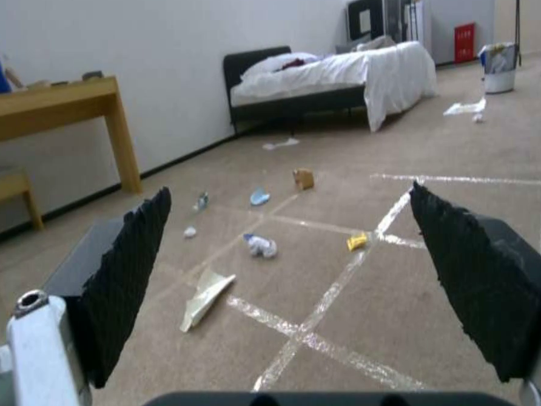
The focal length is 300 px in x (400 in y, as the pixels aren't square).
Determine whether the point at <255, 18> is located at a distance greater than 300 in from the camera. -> No
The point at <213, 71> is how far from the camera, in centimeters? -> 376.0 cm
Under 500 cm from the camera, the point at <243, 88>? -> Yes
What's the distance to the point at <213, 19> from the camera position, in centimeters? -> 371.7 cm
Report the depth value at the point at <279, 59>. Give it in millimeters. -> 3861 mm
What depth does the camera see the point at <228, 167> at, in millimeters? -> 2790 mm
